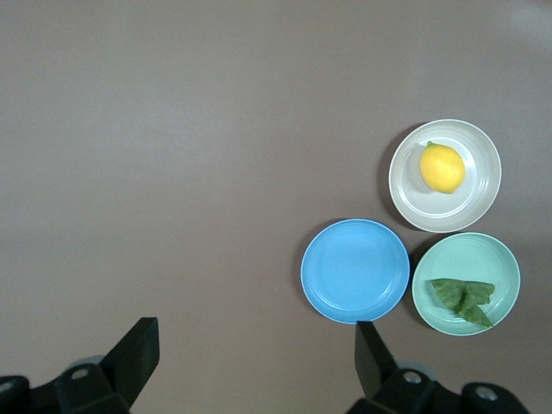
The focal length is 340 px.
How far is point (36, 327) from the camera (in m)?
0.646
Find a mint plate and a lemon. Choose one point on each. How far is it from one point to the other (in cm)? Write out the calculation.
Mint plate: at (440, 322), depth ≈ 62.3 cm
Lemon: at (442, 166), depth ≈ 53.7 cm
Gap in the image plane ≈ 28.3 cm
Depth gap = 62.3 - 53.7 = 8.6 cm
Total distance = √(gap in the image plane² + depth gap²) = √(28.3² + 8.6²) = 29.6 cm
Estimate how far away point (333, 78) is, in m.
0.582
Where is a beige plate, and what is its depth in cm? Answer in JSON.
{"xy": [483, 187], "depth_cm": 59.0}
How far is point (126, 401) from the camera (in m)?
0.119
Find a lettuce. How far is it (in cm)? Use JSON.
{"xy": [465, 296], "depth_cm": 61.6}
